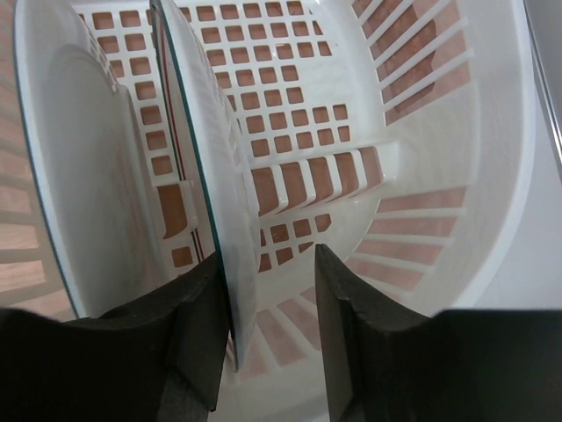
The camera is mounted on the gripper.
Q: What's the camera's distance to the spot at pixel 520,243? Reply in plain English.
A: Maybe 393 mm.
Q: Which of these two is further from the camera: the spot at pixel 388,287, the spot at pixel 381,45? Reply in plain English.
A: The more distant is the spot at pixel 381,45.
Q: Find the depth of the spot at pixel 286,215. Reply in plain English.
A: That's 317 mm.
